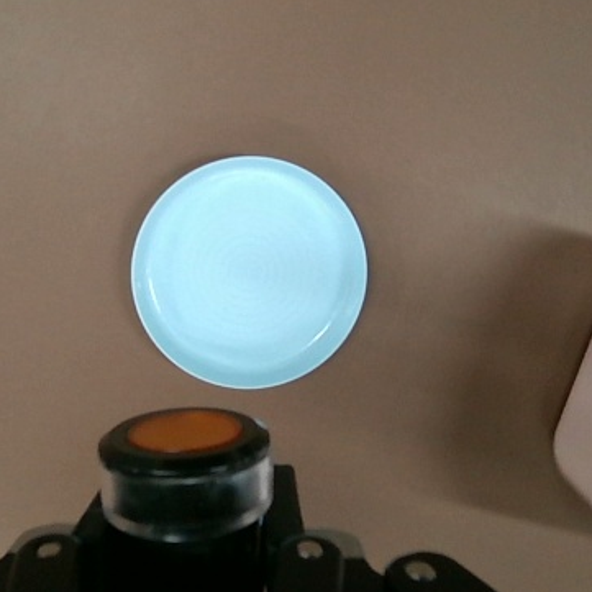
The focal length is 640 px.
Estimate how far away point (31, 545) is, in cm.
12.0
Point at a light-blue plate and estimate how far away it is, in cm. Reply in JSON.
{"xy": [251, 250], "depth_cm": 51.3}
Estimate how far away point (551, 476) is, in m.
0.568
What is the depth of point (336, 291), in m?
0.517
